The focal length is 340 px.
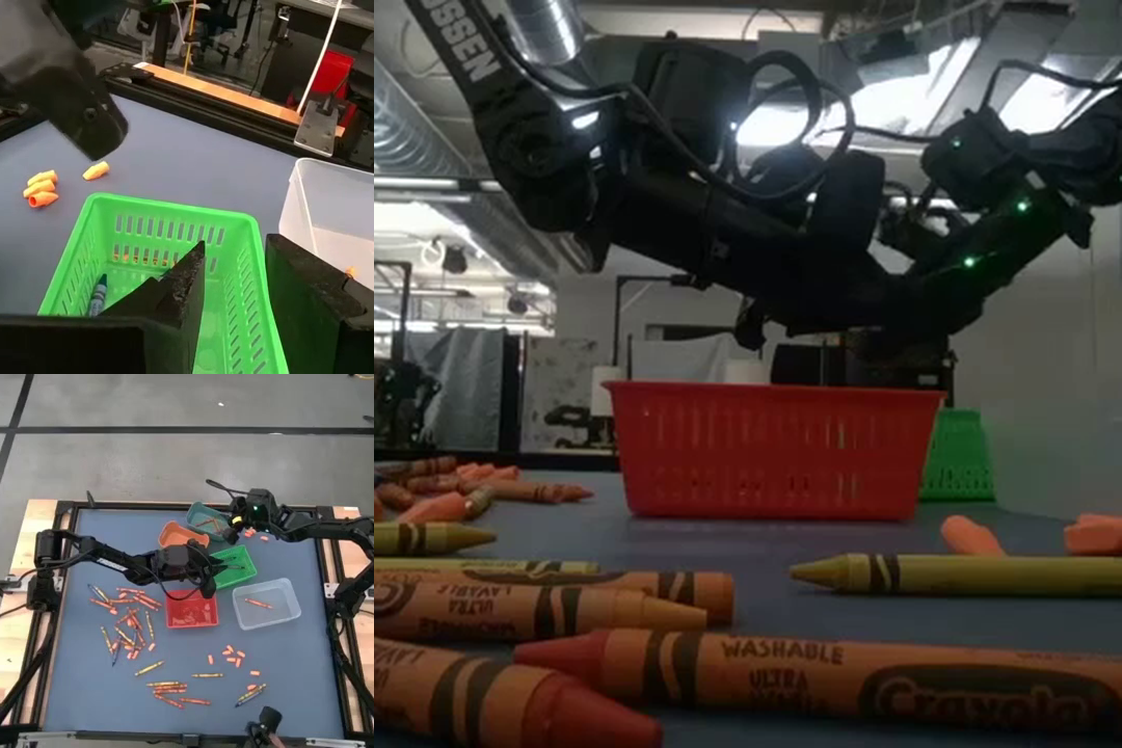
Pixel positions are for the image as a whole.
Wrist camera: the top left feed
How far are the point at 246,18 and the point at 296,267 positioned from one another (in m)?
3.466

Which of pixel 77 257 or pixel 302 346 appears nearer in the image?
pixel 302 346

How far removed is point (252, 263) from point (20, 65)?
0.543 ft

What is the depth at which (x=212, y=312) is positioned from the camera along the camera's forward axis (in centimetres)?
22.5

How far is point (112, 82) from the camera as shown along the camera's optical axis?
48.0cm

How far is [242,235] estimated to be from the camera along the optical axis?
9.04 inches

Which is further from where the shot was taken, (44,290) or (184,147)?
(184,147)

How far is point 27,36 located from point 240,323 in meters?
0.185

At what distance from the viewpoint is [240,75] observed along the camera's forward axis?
10.607ft

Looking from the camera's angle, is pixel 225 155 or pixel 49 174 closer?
pixel 49 174

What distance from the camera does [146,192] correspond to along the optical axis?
0.320 m

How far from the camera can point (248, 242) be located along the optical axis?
0.722ft

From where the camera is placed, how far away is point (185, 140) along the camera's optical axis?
405mm

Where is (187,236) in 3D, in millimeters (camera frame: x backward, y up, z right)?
(-233, -34, 1)

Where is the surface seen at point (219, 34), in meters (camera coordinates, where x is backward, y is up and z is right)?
(-3.196, 1.448, 0.314)

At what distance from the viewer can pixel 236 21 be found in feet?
10.162

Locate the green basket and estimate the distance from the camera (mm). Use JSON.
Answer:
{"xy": [164, 260], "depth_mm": 242}

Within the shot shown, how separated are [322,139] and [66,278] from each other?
38.2 cm
